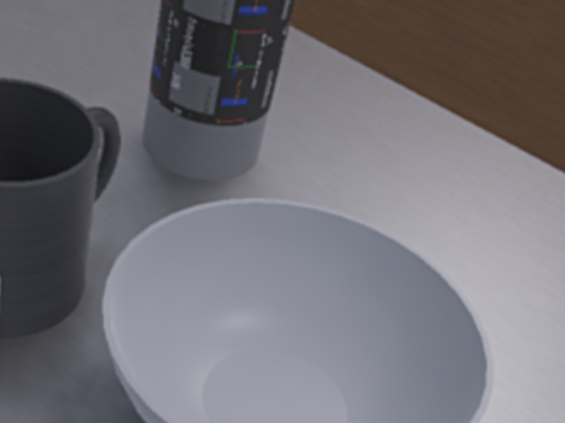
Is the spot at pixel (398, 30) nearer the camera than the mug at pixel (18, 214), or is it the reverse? The mug at pixel (18, 214)
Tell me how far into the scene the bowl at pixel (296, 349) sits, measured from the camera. 51.9cm
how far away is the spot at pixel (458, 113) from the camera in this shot 107.8cm
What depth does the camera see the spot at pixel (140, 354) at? 46.8cm
